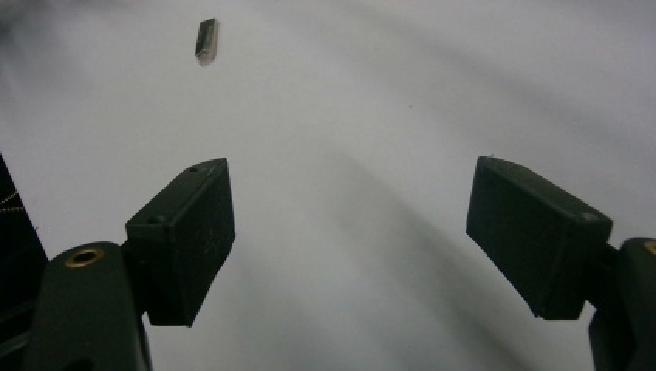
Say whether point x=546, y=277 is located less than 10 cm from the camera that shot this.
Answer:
Yes.
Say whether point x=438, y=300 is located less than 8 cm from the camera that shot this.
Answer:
No.
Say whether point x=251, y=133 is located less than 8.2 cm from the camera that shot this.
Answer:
No.
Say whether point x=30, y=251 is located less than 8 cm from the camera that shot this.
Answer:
No.
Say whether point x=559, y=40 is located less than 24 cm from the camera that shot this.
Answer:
Yes.
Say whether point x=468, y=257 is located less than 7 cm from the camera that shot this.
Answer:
No.
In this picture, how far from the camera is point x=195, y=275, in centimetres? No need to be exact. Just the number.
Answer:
8
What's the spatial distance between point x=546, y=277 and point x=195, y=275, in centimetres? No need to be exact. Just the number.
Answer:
8
